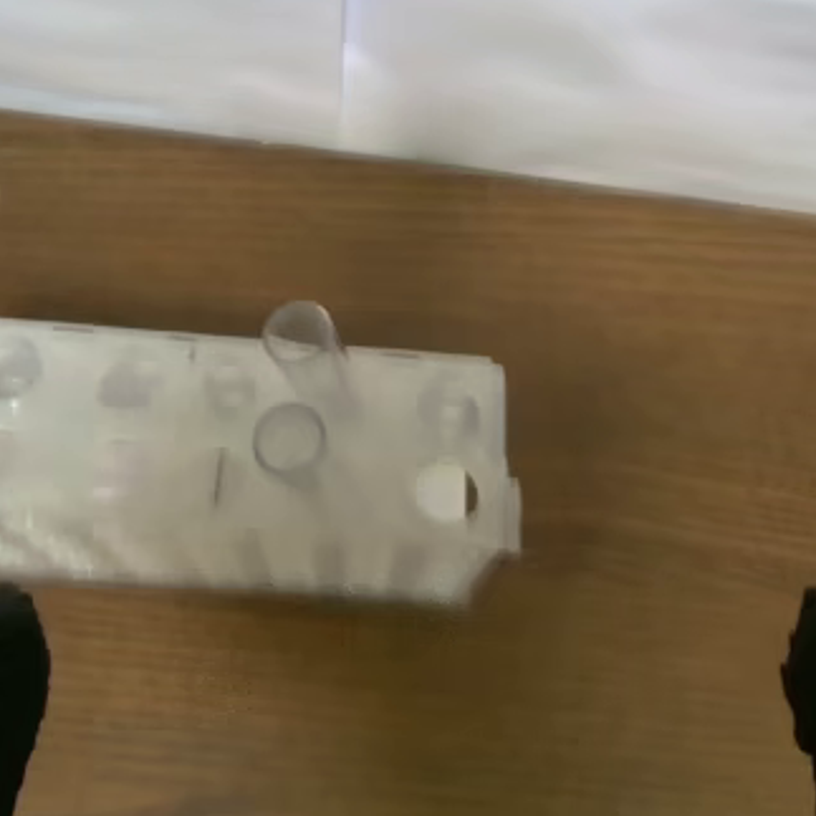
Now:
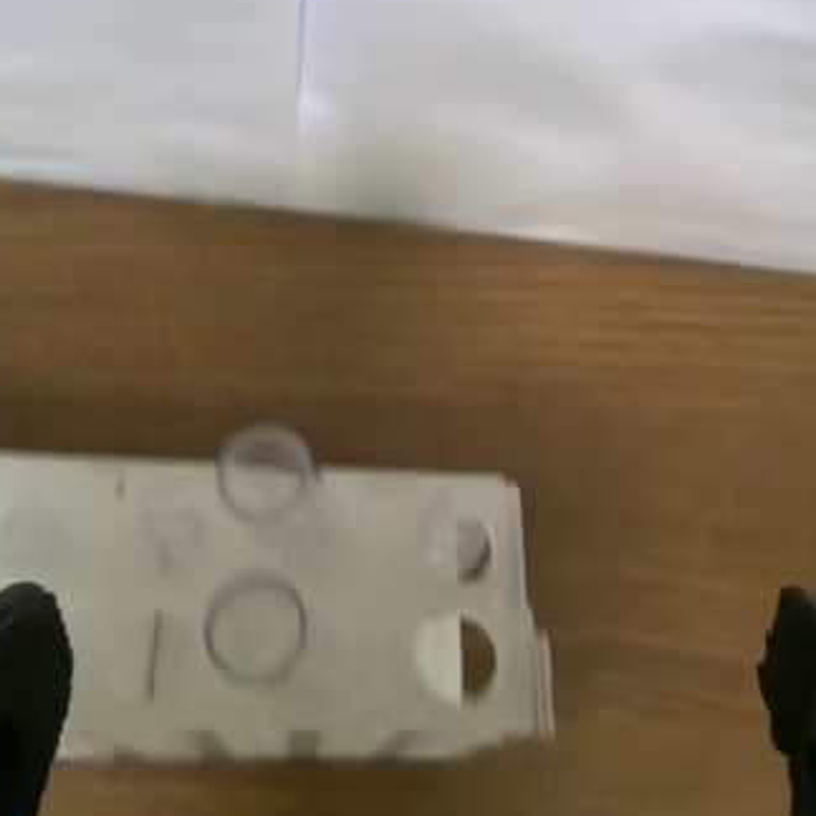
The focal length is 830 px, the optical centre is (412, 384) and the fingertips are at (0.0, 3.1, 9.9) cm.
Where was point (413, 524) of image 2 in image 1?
[417, 390]
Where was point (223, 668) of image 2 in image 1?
[266, 466]
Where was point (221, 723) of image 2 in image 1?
[263, 528]
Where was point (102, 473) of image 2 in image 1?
[178, 343]
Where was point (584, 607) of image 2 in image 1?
[579, 495]
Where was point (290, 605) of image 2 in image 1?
[313, 422]
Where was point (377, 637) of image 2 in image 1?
[386, 471]
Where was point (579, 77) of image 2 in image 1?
[586, 35]
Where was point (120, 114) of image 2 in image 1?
[191, 66]
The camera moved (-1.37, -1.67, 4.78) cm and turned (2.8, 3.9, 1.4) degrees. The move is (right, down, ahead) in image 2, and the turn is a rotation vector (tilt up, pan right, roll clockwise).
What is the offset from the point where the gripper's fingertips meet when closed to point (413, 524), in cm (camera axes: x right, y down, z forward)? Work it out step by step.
In image 1: (417, 390)
Lens distortion: small
With the camera's turn undone = (417, 390) rotated by (-2.8, -3.9, -1.4) degrees = (361, 431)
Shift in y = 431 - 524 = -93 px
Pixels from centre = 431 - 384 = 47 px
Depth = (focal length * move down - pixels from centre * move ahead) / shift = (830 * (-1.67) - 47 * 4.78) / (-93) = (-1386.1 - 224.66) / (-93) = -1610.76 / (-93) = 17.3 cm
Right of the camera = (x - centre x) * depth / focal length = (413 - 412) * 17.3 / 830 = 0.0 cm
Down from the camera = (y - centre y) * depth / focal length = (524 - 384) * 17.3 / 830 = 2.9 cm
From the fingertips = (right, down, depth) - fingertips = (0.0, 2.9, 17.3) - (0.0, 3.1, 9.9) = (0.0, -0.2, 7.4) cm
If I closed now, would that point be between the fingertips? no
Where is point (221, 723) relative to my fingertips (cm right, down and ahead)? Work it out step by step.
In image 1: (263, 528)
Lens distortion: small
With the camera's turn undone = (263, 528) rotated by (-2.8, -3.9, -1.4) degrees = (206, 577)
Shift in y = 577 - 723 = -146 px
Pixels from centre = 577 - 384 = 193 px
Depth = (focal length * move down - pixels from centre * move ahead) / shift = (830 * (-1.67) - 193 * 4.78) / (-146) = (-1386.1 - 922.54) / (-146) = -2308.64 / (-146) = 15.8 cm
Right of the camera = (x - centre x) * depth / focal length = (221 - 412) * 15.8 / 830 = -3.6 cm
Down from the camera = (y - centre y) * depth / focal length = (723 - 384) * 15.8 / 830 = 6.5 cm
From the fingertips = (right, down, depth) - fingertips = (-3.6, 6.5, 15.8) - (0.0, 3.1, 9.9) = (-3.6, 3.4, 5.9) cm
If I closed now, would that point be between the fingertips? no
